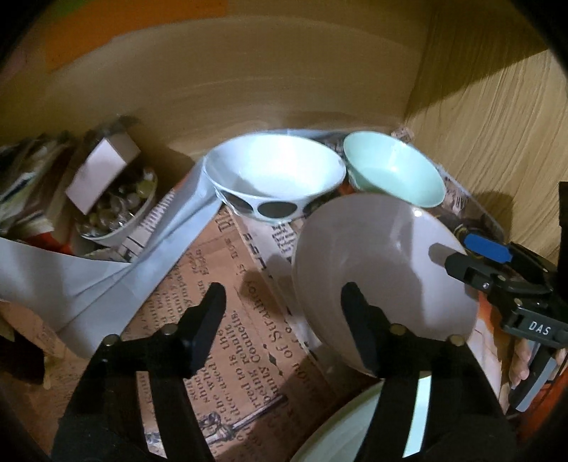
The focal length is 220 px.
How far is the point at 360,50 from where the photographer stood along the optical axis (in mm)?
199

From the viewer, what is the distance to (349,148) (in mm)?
242

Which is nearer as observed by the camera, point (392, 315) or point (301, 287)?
point (301, 287)

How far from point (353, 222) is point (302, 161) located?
0.106 metres

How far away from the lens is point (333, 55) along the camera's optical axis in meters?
0.199

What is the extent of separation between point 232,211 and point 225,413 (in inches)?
7.31

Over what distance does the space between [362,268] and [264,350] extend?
0.105m

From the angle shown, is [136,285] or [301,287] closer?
[301,287]

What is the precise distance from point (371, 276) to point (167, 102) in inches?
10.32

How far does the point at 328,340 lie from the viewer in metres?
0.112

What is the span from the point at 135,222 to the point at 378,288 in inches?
8.73

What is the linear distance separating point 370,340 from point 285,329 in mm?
96

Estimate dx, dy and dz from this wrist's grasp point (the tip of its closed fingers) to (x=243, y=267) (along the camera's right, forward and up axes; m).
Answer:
(-0.034, 0.056, 0.002)

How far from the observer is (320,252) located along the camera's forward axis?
0.163 meters

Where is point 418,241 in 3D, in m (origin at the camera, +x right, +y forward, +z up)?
(0.123, 0.173, -0.010)

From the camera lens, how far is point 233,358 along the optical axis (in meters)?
0.138

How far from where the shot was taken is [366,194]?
0.180 m

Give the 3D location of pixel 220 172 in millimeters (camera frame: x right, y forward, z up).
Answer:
(-67, 225, 62)

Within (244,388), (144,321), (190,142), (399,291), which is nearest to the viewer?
(244,388)

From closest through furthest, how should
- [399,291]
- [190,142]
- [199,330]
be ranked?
1. [199,330]
2. [399,291]
3. [190,142]

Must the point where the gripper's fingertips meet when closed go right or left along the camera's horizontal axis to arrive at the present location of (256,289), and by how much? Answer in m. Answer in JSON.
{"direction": "left", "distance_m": 0.022}

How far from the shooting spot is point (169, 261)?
0.177 metres

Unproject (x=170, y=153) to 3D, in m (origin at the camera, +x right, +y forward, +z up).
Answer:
(-0.134, 0.223, 0.091)

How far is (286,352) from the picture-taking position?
0.145m

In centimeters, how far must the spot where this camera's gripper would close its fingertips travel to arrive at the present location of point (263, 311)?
4.7

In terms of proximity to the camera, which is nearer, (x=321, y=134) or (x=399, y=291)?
(x=399, y=291)

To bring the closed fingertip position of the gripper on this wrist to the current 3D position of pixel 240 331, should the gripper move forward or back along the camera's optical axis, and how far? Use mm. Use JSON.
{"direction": "forward", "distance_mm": 22}
